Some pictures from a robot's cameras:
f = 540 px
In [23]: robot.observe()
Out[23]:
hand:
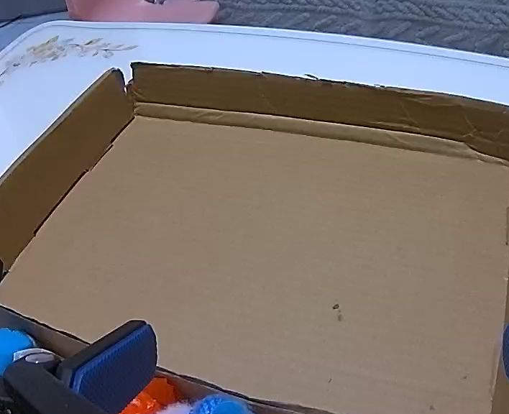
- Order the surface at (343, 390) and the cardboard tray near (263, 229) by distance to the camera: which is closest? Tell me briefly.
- the surface at (343, 390)
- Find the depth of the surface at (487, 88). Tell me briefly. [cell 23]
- Roughly 42.3cm.
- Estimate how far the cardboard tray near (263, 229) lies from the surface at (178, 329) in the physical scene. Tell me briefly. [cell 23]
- About 8.4cm apart.
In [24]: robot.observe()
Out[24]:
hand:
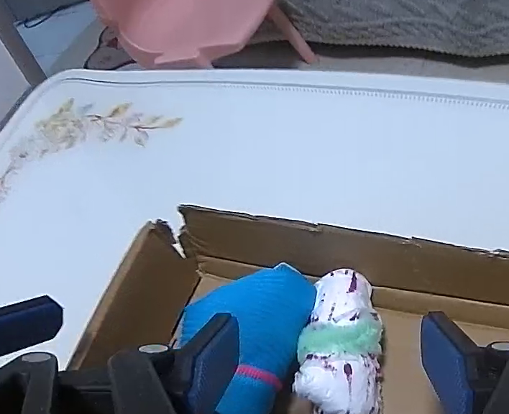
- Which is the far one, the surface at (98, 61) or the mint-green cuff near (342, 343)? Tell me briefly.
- The surface at (98, 61), it's more distant.
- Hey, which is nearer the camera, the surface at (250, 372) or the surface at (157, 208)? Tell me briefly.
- The surface at (250, 372) is closer to the camera.
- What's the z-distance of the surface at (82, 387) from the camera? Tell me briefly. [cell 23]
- The camera is 9.4cm from the surface at (82, 387).
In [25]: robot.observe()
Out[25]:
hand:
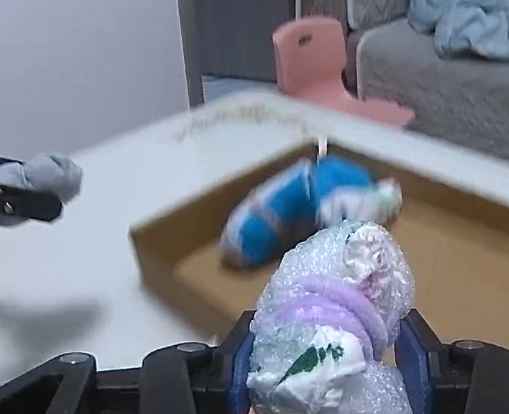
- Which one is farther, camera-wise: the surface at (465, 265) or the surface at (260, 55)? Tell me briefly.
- The surface at (260, 55) is farther.
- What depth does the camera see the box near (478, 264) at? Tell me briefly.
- 40.7cm, roughly.
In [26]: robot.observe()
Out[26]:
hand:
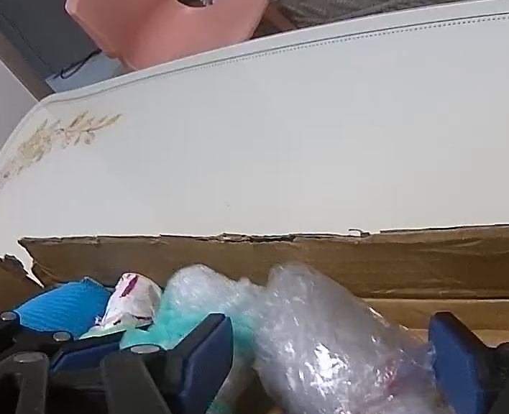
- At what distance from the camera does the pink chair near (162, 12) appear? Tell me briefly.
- About 111.7cm.
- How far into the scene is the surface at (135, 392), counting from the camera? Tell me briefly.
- I'd estimate 8.4cm.
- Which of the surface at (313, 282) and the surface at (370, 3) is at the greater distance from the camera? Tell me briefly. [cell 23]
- The surface at (370, 3) is further away.
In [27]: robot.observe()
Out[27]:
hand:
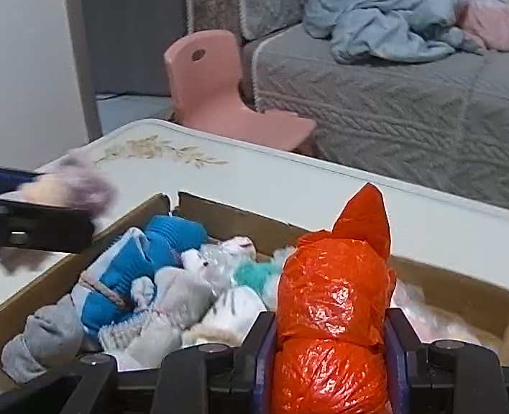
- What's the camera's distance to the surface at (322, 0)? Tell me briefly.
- Depth: 140.0cm.
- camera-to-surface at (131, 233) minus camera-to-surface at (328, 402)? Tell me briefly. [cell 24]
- Around 14.3cm deeper.
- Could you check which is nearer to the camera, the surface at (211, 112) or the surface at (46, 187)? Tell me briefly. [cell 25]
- Should be the surface at (46, 187).
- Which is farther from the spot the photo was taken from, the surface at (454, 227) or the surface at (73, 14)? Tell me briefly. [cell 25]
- The surface at (73, 14), I'd say.
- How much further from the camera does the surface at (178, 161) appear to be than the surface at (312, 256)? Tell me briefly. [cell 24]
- Depth difference is 11.9cm.
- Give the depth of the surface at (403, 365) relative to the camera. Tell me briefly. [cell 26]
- Roughly 13.1cm.
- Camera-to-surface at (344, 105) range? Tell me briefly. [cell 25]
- The depth is 139.3cm.
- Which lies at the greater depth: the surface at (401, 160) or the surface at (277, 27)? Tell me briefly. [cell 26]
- the surface at (277, 27)
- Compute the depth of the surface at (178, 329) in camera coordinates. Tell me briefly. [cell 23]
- It's about 28.7cm away.
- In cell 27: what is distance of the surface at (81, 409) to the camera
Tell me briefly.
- Close to 7.7cm.
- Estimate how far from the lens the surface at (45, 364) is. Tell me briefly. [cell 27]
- 32.7cm.
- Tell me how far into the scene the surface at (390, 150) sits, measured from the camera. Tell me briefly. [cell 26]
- Depth: 24.4cm.
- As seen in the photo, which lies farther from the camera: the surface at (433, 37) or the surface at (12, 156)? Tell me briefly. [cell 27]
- The surface at (12, 156), I'd say.
